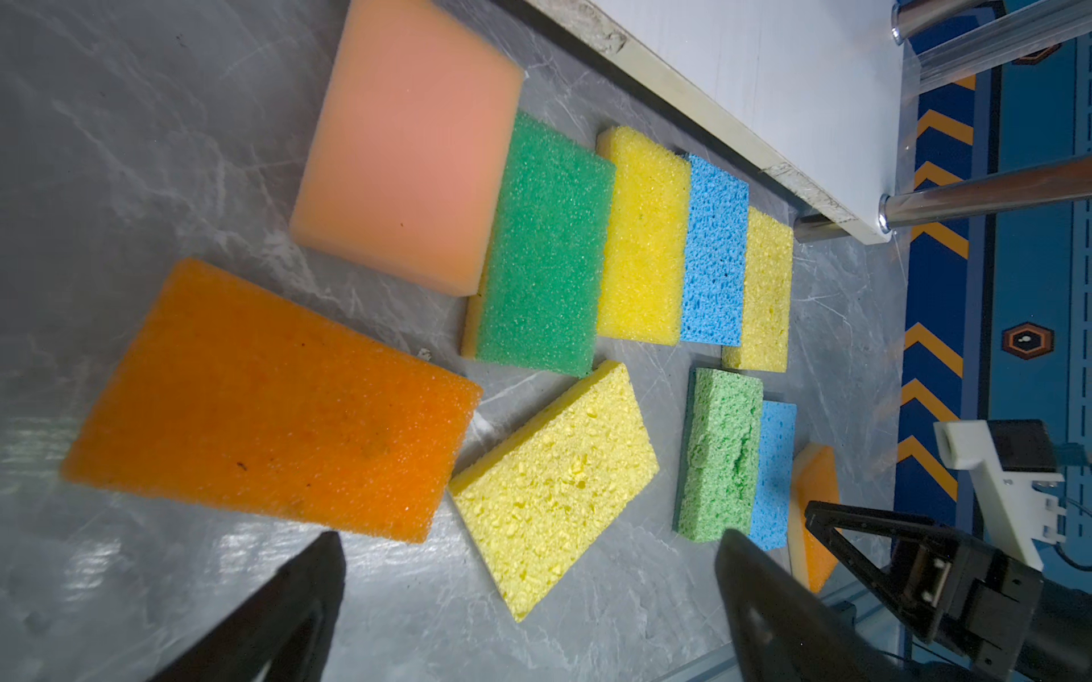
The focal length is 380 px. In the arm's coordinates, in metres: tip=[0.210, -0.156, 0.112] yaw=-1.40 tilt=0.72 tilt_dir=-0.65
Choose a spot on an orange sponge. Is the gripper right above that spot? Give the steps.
Orange sponge: at (256, 410)
Going straight down, the gripper lands at: (423, 464)
Error right in the image ≈ -0.057 m
Error up in the image ≈ 0.027 m
Image right, in the arm's axes = (cos(yaw), sin(yaw)) = (cos(-1.40), sin(-1.40)) = (0.170, -0.985)
Image up, in the arm's axes = (-sin(yaw), cos(yaw)) = (0.985, 0.170)
Move = error right · image right + error up · image up = -0.057 · (0.170, -0.985) + 0.027 · (0.985, 0.170) = (0.017, 0.061) m
Goal = tip + move = (0.210, -0.156) + (0.017, 0.061) = (0.227, -0.095) m
Length of the move = √(0.017² + 0.061²) = 0.063 m
Lined up (within 0.02 m)? 0.063 ≥ 0.02, so no
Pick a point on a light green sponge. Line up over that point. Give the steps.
Light green sponge: at (718, 477)
Going straight down, the gripper lands at: (423, 464)
Error right in the image ≈ 0.219 m
Error up in the image ≈ -0.047 m
Image right, in the arm's axes = (cos(yaw), sin(yaw)) = (cos(-1.40), sin(-1.40)) = (0.170, -0.985)
Image up, in the arm's axes = (-sin(yaw), cos(yaw)) = (0.985, 0.170)
Move = error right · image right + error up · image up = 0.219 · (0.170, -0.985) + (-0.047) · (0.985, 0.170) = (-0.009, -0.224) m
Goal = tip + move = (0.210, -0.156) + (-0.009, -0.224) = (0.201, -0.380) m
Length of the move = √((-0.009)² + (-0.224)²) = 0.224 m
Lined up already (within 0.02 m)? 0.224 ≥ 0.02, so no
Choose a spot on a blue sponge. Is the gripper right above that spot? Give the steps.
Blue sponge: at (718, 192)
Going straight down, the gripper lands at: (423, 464)
Error right in the image ≈ 0.216 m
Error up in the image ≈ 0.148 m
Image right, in the arm's axes = (cos(yaw), sin(yaw)) = (cos(-1.40), sin(-1.40)) = (0.170, -0.985)
Image up, in the arm's axes = (-sin(yaw), cos(yaw)) = (0.985, 0.170)
Move = error right · image right + error up · image up = 0.216 · (0.170, -0.985) + 0.148 · (0.985, 0.170) = (0.182, -0.188) m
Goal = tip + move = (0.210, -0.156) + (0.182, -0.188) = (0.392, -0.344) m
Length of the move = √(0.182² + (-0.188)²) = 0.262 m
Lined up (within 0.02 m)? 0.262 ≥ 0.02, so no
